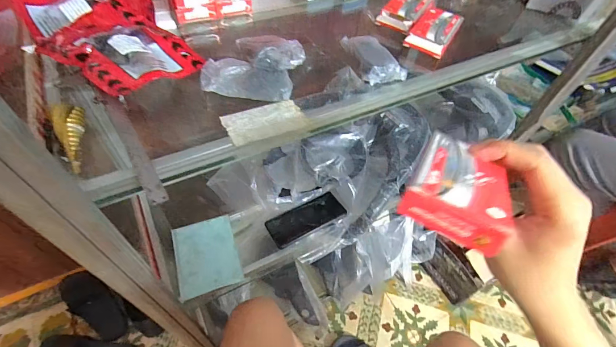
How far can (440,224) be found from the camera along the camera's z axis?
0.18 meters

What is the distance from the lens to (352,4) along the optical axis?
1.808ft

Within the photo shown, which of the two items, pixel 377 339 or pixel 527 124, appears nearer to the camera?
pixel 527 124

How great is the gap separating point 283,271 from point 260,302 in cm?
35.6

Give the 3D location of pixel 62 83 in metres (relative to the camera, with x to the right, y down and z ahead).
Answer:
(-0.284, -0.104, 0.369)

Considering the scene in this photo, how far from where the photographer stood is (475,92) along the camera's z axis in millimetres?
844

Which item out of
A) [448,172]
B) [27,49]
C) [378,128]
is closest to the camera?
[448,172]

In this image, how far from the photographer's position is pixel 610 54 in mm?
1218

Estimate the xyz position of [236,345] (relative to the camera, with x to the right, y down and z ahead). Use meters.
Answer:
(-0.117, 0.278, 0.518)

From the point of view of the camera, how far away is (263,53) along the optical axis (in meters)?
0.38

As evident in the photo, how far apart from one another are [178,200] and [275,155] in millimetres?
461

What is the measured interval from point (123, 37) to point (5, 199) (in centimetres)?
24.0

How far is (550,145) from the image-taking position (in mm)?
901

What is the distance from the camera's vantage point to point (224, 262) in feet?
2.10

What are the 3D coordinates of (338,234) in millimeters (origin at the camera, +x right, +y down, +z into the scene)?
(65, 128, 670)

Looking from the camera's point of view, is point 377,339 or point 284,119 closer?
point 284,119

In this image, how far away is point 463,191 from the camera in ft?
0.62

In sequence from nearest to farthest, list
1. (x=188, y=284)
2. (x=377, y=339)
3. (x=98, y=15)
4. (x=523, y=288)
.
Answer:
1. (x=523, y=288)
2. (x=98, y=15)
3. (x=188, y=284)
4. (x=377, y=339)

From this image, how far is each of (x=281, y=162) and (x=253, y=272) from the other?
0.24 metres

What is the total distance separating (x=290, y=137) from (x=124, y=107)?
1.390 ft

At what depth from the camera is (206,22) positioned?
473 millimetres

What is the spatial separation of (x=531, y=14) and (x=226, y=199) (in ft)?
2.30

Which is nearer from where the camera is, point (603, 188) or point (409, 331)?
point (603, 188)
